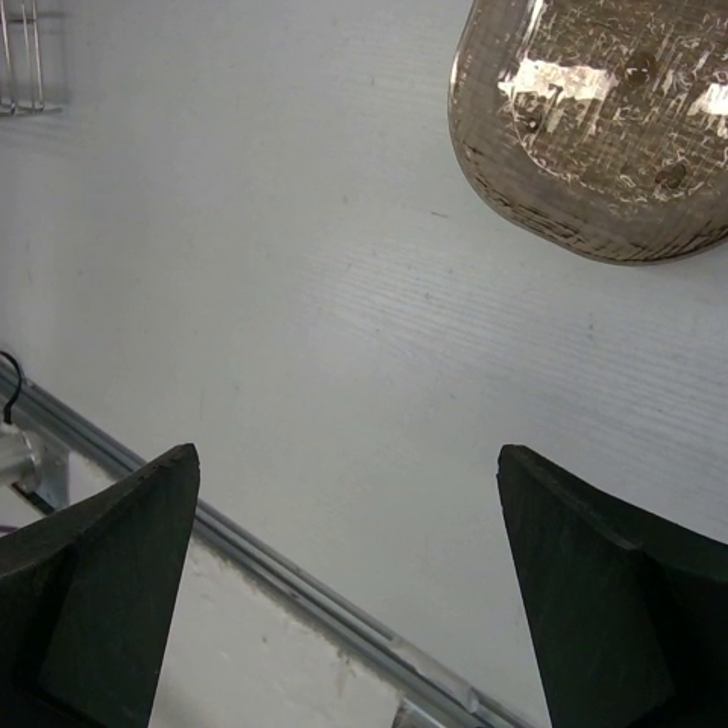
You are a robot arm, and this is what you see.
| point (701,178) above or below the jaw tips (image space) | above |
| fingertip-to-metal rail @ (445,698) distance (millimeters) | 308 |
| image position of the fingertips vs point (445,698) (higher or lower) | higher |
